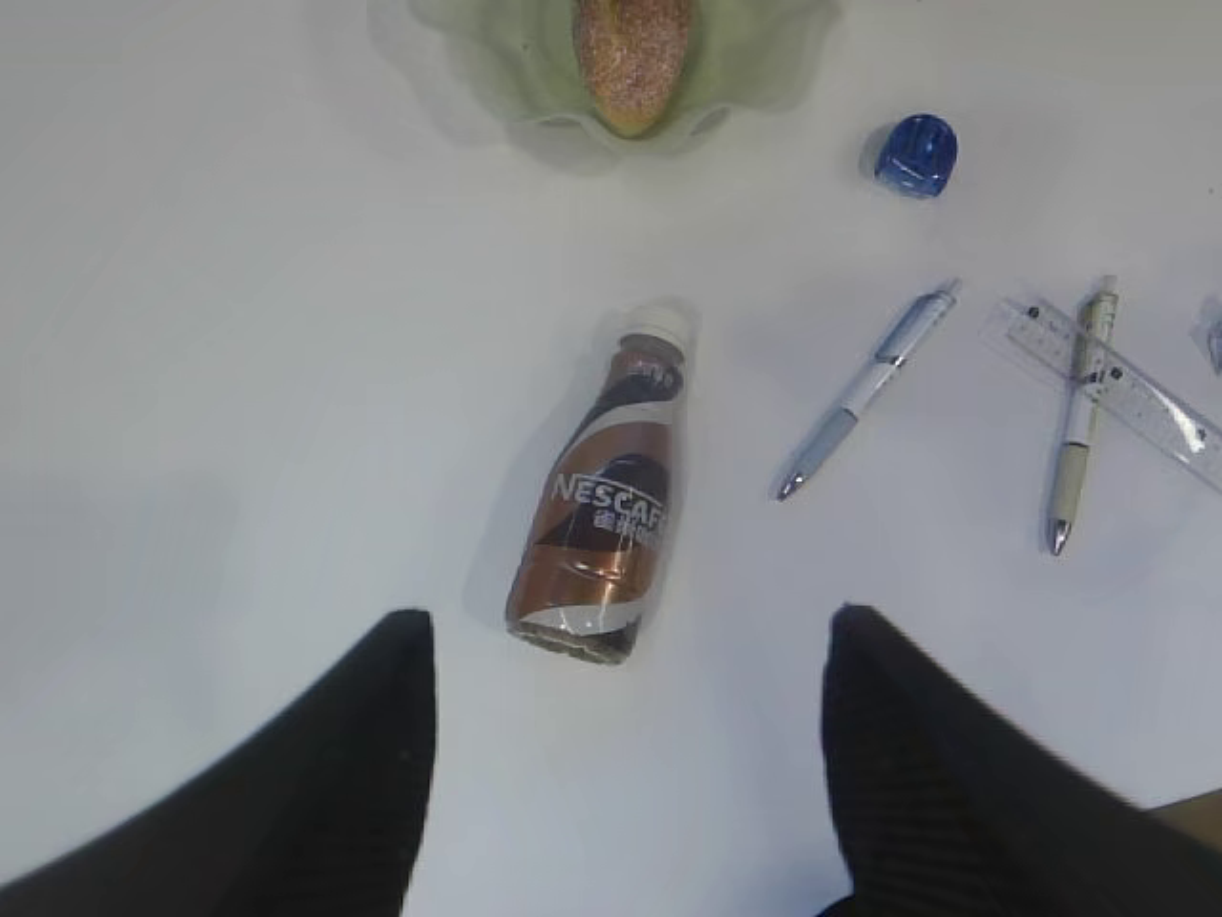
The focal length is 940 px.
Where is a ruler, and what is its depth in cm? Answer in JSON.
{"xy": [1033, 329], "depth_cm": 47.8}
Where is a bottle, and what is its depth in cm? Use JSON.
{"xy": [583, 593], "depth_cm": 38.3}
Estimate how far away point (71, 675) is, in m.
0.43
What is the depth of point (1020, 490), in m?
0.46
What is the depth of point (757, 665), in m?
0.43
